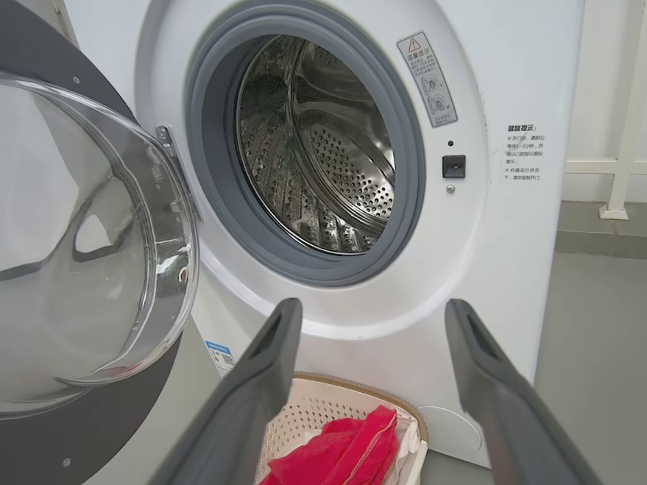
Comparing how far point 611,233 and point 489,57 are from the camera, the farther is point 611,233.
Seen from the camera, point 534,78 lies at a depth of 28.3cm.
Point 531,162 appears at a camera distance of 30.6cm.
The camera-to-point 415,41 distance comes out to 33.8cm.
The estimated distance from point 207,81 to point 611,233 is 113.5cm.
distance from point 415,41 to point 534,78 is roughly 11.2cm
